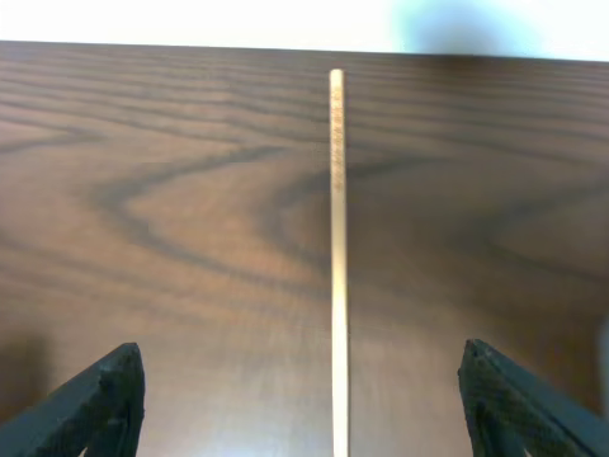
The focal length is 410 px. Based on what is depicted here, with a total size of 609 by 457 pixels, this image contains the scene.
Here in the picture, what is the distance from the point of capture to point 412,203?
215 millimetres

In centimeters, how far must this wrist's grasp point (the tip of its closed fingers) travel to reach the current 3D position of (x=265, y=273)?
12.0

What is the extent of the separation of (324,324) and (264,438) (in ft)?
0.20

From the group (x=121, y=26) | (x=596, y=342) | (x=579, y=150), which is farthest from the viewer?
(x=121, y=26)

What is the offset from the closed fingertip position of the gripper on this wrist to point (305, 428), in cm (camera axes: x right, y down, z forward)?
(0.0, 5.9, 9.7)

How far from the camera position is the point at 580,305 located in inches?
7.65

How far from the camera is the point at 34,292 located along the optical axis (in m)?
0.22

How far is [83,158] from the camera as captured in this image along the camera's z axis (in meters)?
0.24

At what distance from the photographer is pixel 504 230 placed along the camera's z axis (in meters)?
0.21

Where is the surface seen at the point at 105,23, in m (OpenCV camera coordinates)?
(-0.116, -0.120, 0.239)

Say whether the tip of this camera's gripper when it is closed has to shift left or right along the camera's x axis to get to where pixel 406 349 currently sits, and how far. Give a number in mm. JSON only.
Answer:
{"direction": "right", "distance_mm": 49}

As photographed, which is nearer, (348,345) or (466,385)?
(466,385)

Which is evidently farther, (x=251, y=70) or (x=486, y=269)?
(x=251, y=70)

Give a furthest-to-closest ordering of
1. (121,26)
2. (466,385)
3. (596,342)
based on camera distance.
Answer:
(121,26) > (596,342) > (466,385)

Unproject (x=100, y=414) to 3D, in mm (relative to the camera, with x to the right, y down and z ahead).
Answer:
(-35, 32, 71)

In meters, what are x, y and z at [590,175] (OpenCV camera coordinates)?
(0.147, -0.027, 0.209)

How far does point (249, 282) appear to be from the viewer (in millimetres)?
212

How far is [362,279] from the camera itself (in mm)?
207

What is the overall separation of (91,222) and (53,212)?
25 mm

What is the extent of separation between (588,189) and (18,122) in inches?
12.80

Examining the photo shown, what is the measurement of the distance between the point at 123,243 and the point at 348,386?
0.457ft

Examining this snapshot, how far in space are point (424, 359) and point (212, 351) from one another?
10.3 cm

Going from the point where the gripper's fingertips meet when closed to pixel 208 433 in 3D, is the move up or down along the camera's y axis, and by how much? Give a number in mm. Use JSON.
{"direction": "down", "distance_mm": 63}

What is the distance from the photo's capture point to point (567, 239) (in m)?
0.20

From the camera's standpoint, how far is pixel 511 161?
215 mm

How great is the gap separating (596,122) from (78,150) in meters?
0.29

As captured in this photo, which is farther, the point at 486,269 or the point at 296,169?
the point at 296,169
